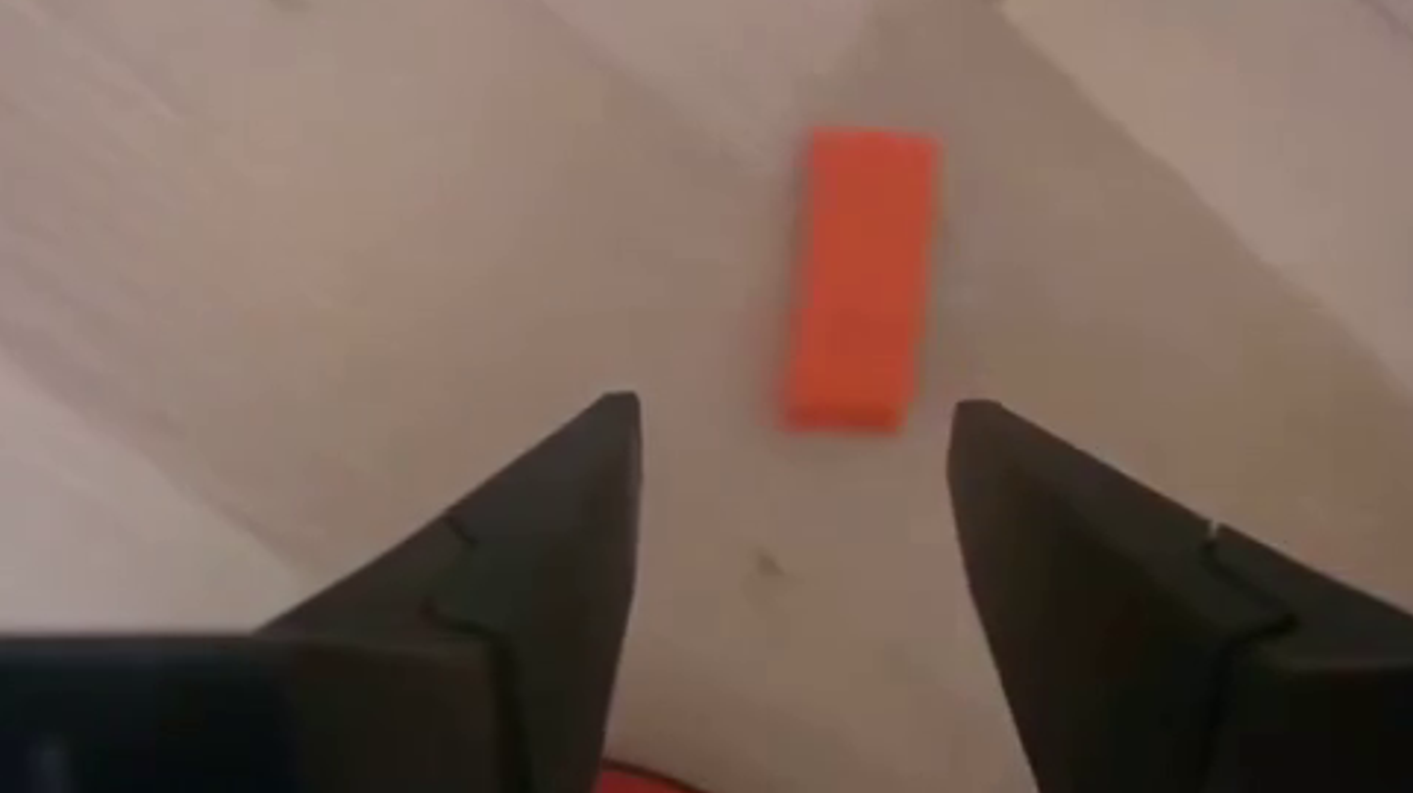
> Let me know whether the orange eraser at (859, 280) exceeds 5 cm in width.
nope
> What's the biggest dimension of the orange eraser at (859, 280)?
4.8 cm
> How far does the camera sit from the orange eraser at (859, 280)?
15.5 cm
